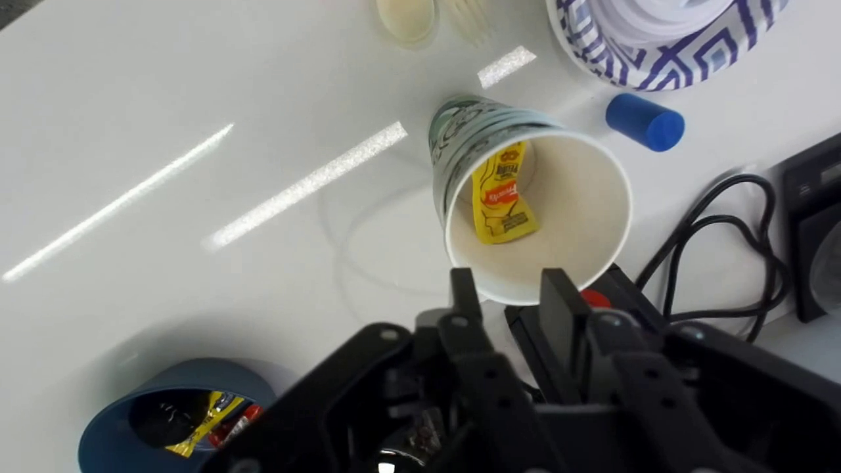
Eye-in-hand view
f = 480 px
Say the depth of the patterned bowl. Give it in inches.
12.2
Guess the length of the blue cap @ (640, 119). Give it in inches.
2.4
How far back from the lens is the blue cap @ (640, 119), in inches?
13.5
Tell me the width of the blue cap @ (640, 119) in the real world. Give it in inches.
1.1
